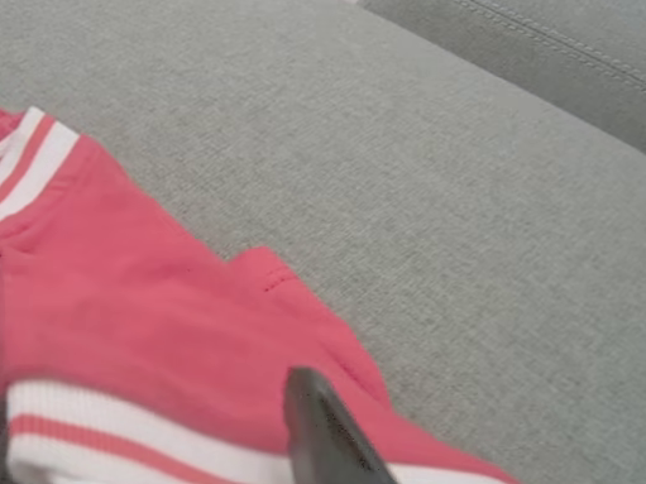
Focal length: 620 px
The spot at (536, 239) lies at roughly 259 mm from the camera.
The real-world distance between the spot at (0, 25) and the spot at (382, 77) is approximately 185 mm.
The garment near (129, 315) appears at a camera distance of 115 mm.
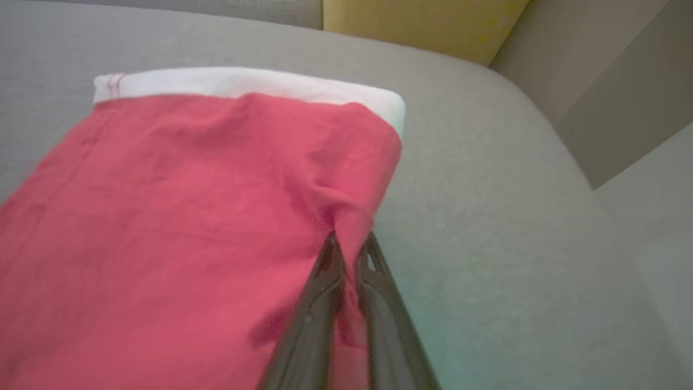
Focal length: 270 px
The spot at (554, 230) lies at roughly 198 mm from the camera.
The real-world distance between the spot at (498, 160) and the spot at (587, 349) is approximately 149 mm.
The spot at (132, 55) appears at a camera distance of 219 mm.
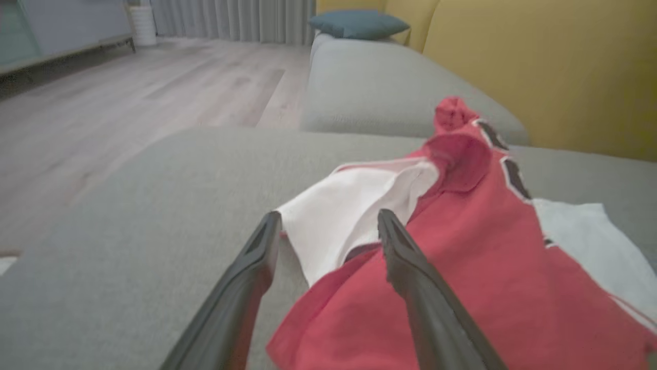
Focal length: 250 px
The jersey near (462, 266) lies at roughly 149 mm from the camera.
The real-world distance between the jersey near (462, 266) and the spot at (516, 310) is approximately 37 mm.
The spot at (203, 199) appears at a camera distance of 255 mm.
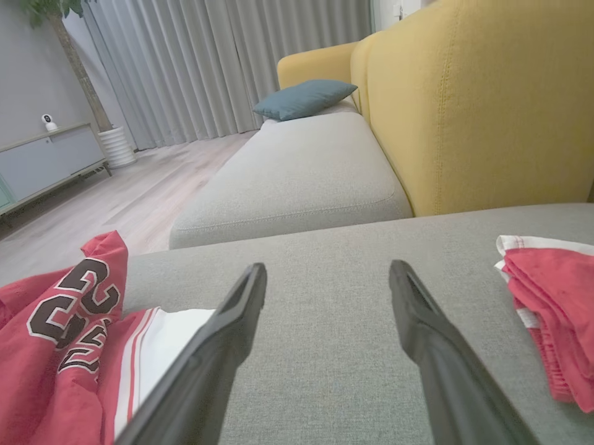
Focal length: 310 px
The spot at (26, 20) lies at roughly 2795 mm from the camera.
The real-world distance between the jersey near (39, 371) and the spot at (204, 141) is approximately 3797 mm.
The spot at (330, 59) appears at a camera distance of 2628 mm.
